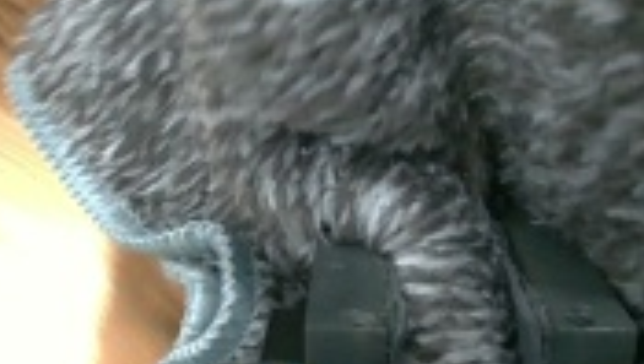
For the log: distance between point column 255, row 222 and point column 340, row 152 in m?
0.015
What is the distance between the camera and point column 255, row 222 in m?
0.100
Between point column 171, row 45 and point column 642, row 222, which is nearer the lens?
point column 642, row 222
Give me the range from the camera to point column 340, row 152. I need it in m.
0.094
